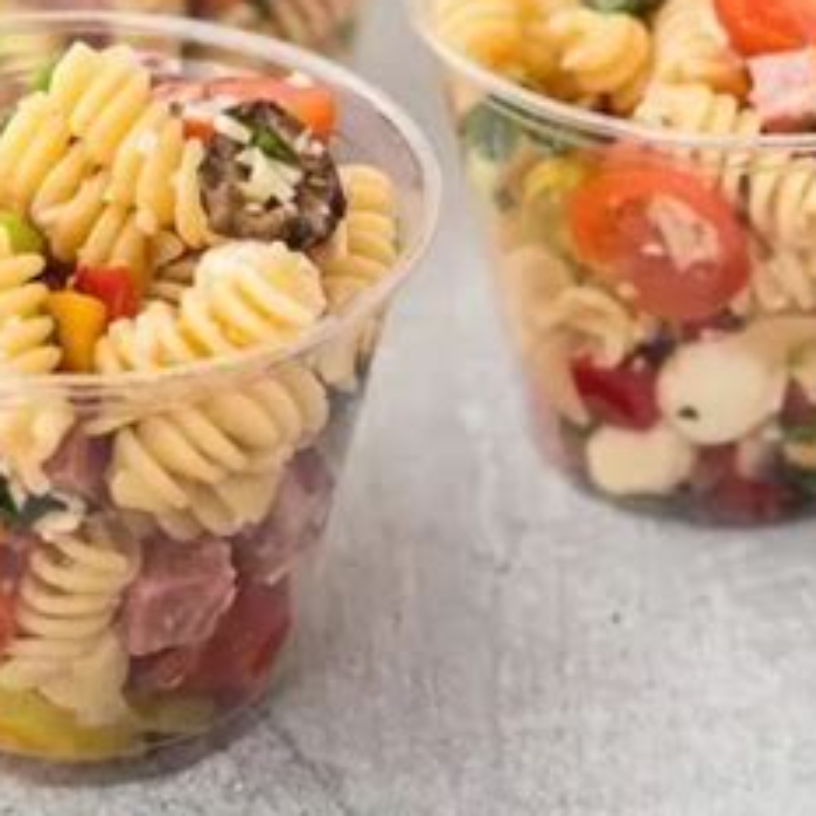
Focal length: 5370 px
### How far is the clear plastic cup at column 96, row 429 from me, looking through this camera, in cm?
66.1 centimetres

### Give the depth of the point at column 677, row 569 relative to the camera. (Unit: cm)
73.3 centimetres

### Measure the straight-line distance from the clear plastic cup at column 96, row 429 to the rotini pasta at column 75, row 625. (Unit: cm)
2.8 centimetres

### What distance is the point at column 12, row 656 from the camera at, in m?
0.678 metres

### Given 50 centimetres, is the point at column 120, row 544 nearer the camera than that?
no

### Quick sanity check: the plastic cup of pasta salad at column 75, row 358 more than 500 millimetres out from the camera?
yes

